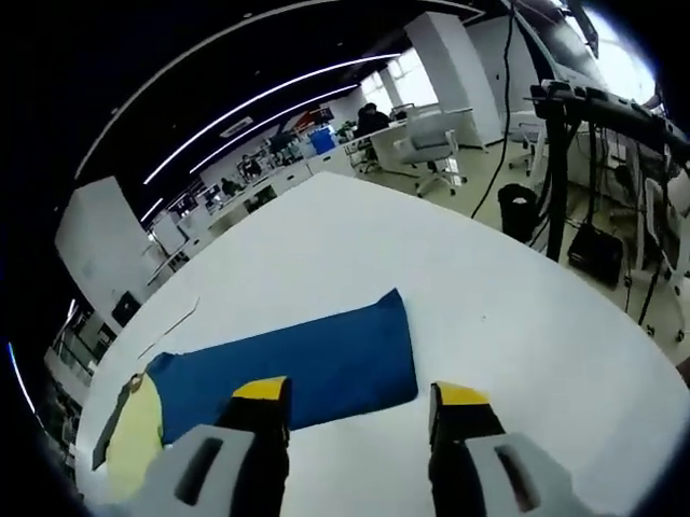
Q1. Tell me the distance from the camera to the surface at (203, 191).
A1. 4.77 metres

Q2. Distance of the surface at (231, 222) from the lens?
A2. 2.57 metres

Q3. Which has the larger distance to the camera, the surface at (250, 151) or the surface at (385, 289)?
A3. The surface at (250, 151)

